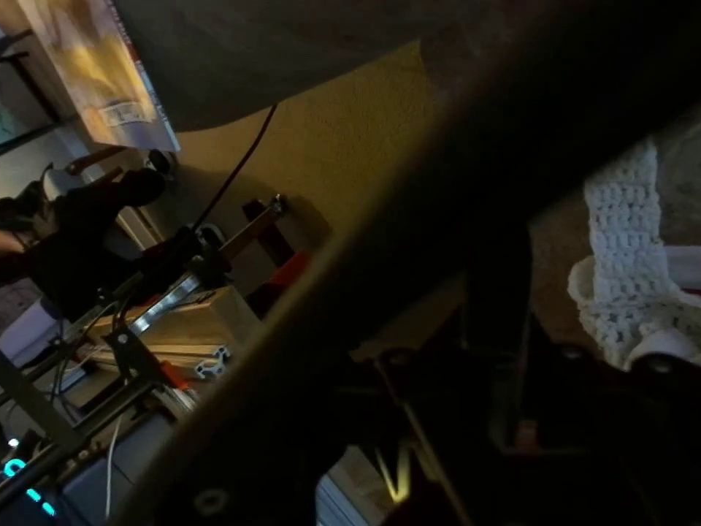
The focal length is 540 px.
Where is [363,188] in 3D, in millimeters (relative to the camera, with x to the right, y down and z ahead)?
(36, -198, 1434)

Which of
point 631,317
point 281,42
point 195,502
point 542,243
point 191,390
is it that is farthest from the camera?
point 191,390

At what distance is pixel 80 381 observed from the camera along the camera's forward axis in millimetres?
1235

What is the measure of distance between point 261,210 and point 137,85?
1.468 m

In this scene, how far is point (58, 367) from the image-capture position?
132.2 cm

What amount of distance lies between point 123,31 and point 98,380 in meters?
1.002

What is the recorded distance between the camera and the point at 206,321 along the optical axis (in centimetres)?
54.9

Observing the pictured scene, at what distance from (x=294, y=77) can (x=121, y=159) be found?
94.55 inches

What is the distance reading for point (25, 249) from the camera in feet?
6.601

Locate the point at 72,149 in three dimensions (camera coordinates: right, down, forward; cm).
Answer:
(-143.6, -59.0, 290.5)

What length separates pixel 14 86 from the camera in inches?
108.42

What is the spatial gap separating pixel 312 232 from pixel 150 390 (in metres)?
1.047

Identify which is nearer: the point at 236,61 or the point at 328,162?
the point at 236,61

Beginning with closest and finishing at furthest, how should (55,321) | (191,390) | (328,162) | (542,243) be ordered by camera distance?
(542,243) < (191,390) < (328,162) < (55,321)

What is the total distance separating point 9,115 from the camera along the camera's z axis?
2.828 m

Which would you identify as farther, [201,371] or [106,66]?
[201,371]

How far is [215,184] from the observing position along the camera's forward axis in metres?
2.062

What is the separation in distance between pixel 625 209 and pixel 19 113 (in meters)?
3.177

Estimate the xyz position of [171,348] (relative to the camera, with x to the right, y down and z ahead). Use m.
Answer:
(-0.201, 0.096, 0.621)

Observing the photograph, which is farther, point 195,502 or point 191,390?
point 191,390

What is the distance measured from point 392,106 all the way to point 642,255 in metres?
0.930

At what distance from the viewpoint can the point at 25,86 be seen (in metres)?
2.742

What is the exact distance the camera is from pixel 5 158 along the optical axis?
2.801 metres
